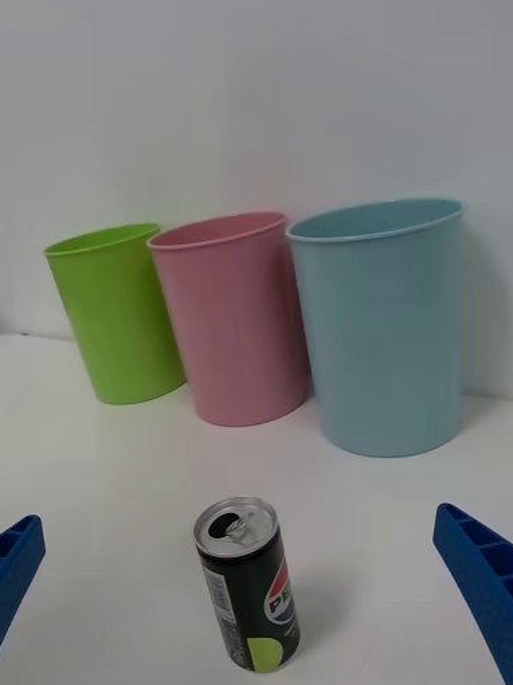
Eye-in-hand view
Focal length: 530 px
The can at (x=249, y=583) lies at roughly 297mm from the camera.
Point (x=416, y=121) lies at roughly 534mm from the camera.
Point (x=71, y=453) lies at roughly 627mm from the camera.
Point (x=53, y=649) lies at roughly 365mm from the camera.
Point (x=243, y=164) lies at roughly 661mm from the camera.
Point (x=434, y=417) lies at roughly 506mm from the camera.
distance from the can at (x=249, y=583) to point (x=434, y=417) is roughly 280mm
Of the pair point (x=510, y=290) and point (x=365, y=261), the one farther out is point (x=510, y=290).
